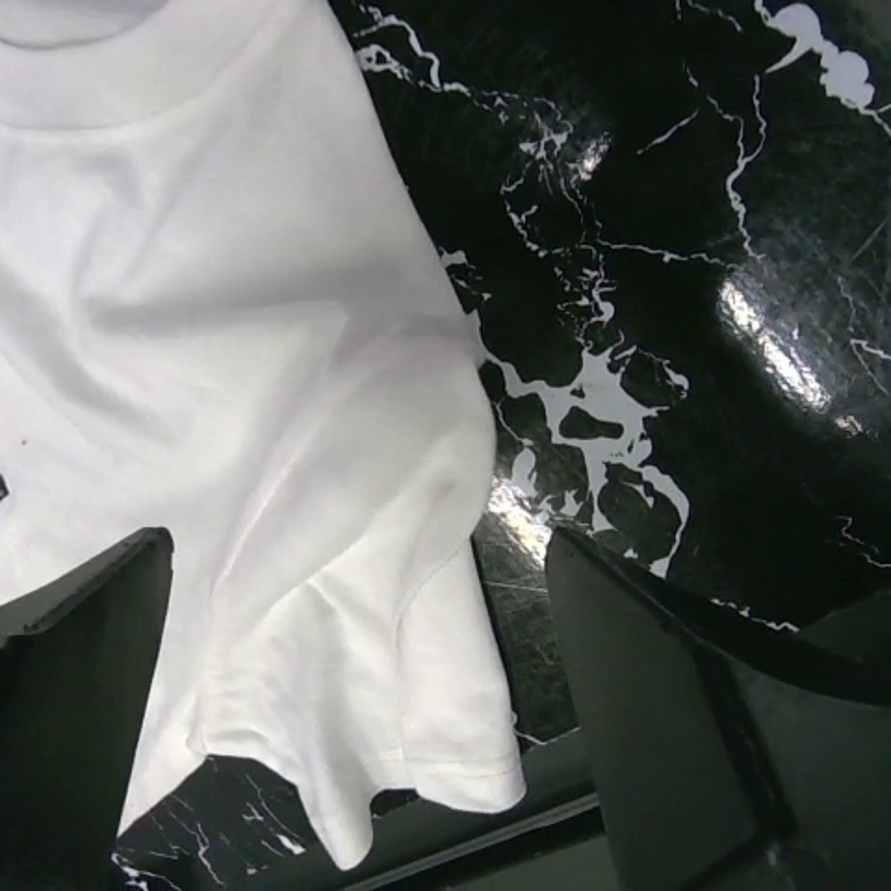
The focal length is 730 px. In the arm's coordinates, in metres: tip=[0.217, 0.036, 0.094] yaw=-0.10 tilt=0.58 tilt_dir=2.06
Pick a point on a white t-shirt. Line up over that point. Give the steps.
White t-shirt: pixel (154, 195)
Spot straight below the gripper: (451, 420)
Error right in the picture ≈ -0.097 m
Error up in the picture ≈ 0.063 m
Picture right, in the arm's axes = (cos(yaw), sin(yaw)) = (cos(-0.10), sin(-0.10)) = (0.995, -0.100)
Picture up, in the arm's axes = (-sin(yaw), cos(yaw)) = (0.100, 0.995)
Move = error right × picture right + error up × picture up = -0.097 × (0.995, -0.100) + 0.063 × (0.100, 0.995) = (-0.090, 0.072) m
Goal = tip + move = (0.217, 0.036) + (-0.090, 0.072) = (0.127, 0.108) m
Distance to move = √((-0.090)² + 0.072²) = 0.115 m
Lined up to begin with (within 0.02 m)? 0.115 ≥ 0.02, so no
